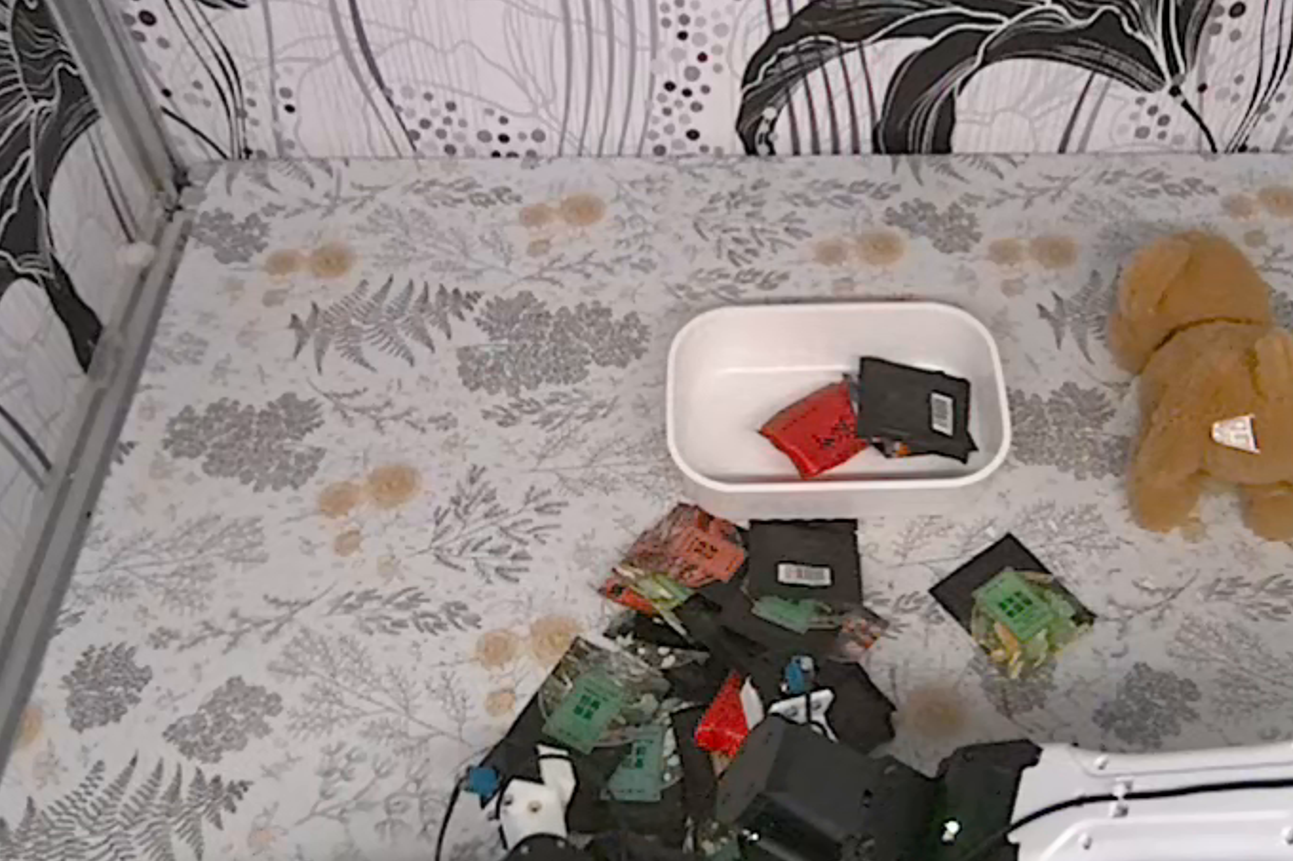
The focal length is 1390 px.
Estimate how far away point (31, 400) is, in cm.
106.9
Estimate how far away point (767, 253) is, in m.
1.179
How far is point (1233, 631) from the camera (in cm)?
95.1
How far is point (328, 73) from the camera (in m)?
1.200
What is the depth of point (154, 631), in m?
0.963
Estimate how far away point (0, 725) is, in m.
0.944
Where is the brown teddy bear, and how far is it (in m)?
(1221, 398), 0.917 m
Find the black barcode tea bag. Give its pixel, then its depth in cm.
(803, 574), 95.1 cm
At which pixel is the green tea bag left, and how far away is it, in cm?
(603, 698), 91.7 cm
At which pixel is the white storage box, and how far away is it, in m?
(727, 367), 1.073 m
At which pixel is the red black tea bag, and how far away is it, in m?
(685, 552), 0.968 m
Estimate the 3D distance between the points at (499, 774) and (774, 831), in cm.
19.8
